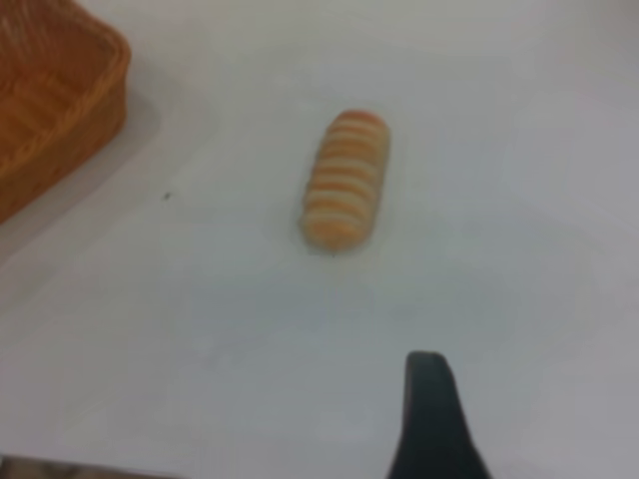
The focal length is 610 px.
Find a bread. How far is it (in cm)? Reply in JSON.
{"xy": [346, 177], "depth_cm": 51.3}
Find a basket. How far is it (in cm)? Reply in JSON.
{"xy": [63, 60], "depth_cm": 60.2}
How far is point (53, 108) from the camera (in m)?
0.61
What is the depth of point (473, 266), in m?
0.51
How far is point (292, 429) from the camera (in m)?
0.45
